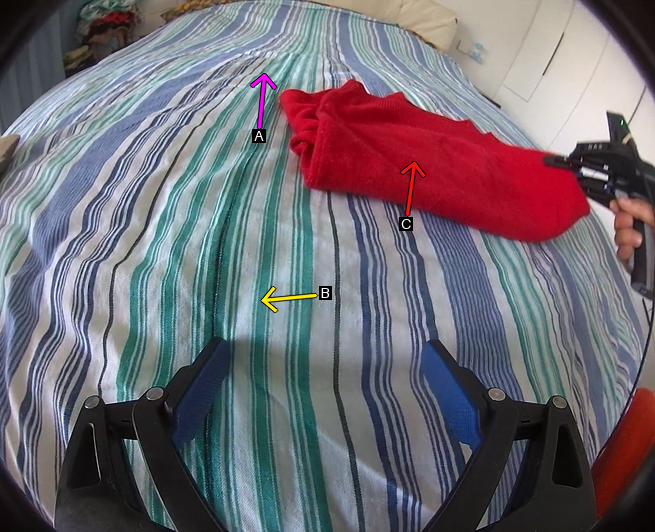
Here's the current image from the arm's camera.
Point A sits thirty centimetres from the camera.
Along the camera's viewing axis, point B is twelve centimetres out.
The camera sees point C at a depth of twenty centimetres.
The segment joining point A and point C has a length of twenty-nine centimetres.
